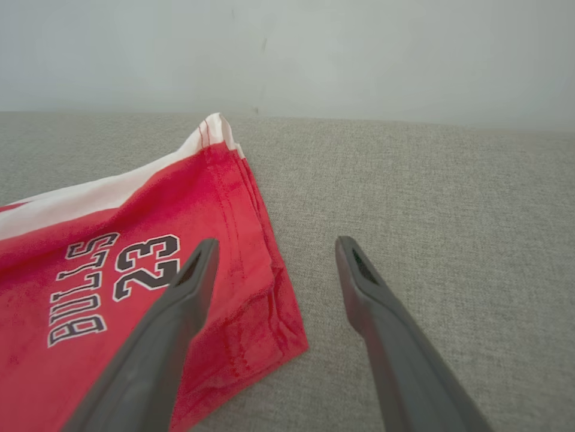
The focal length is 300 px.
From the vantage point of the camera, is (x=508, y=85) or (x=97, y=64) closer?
(x=508, y=85)

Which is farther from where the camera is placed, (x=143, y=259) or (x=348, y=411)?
(x=143, y=259)

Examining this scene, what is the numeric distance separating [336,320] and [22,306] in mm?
161

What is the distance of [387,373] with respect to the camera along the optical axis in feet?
0.225

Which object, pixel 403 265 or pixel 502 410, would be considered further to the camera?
pixel 403 265

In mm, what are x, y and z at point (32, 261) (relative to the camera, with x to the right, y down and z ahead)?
(-139, 25, 157)

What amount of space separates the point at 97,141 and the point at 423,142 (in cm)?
29.8

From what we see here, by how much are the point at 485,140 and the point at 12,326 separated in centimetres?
33.6

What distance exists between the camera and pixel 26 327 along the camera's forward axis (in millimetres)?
140

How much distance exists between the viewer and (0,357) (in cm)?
12.9

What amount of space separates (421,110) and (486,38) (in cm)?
9.3

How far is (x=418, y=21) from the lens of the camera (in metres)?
0.290

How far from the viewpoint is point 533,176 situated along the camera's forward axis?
21.9 cm

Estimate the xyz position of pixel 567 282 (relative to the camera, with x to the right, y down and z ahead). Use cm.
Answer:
(15.3, 3.7, 15.7)

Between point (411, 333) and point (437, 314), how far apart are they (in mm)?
90

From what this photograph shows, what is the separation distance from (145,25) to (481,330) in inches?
17.30

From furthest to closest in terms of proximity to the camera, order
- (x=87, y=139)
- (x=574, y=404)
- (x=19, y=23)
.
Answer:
(x=19, y=23) > (x=87, y=139) > (x=574, y=404)

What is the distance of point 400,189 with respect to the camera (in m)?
0.212

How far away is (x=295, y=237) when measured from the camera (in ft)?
0.607

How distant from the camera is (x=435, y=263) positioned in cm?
16.9

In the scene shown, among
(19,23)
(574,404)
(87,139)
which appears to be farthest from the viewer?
(19,23)

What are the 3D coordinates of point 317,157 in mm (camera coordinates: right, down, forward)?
(25, -48, 244)

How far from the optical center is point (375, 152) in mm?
245
